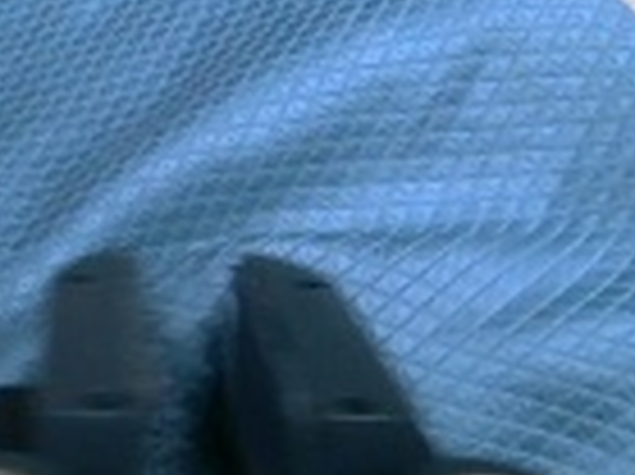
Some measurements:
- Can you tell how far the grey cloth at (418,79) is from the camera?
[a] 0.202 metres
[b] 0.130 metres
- [b]
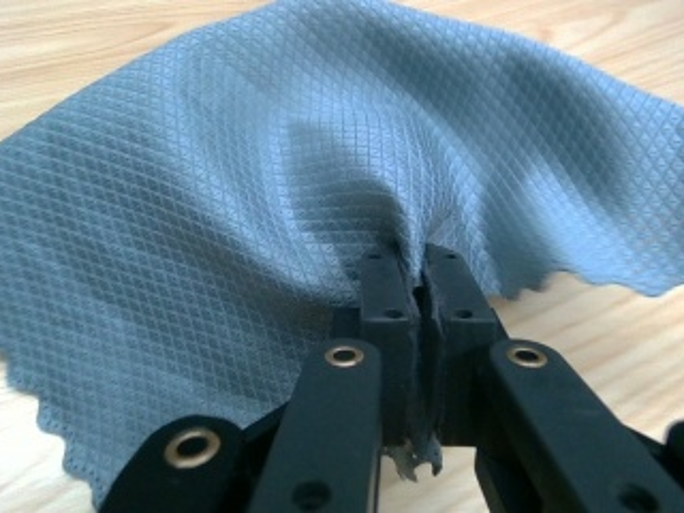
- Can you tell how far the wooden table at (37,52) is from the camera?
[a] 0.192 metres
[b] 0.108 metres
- [a]
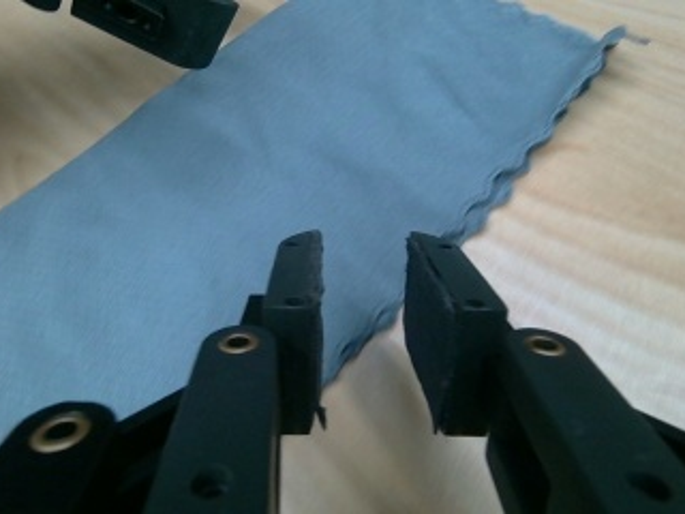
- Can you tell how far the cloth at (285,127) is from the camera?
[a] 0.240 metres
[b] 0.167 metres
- [b]
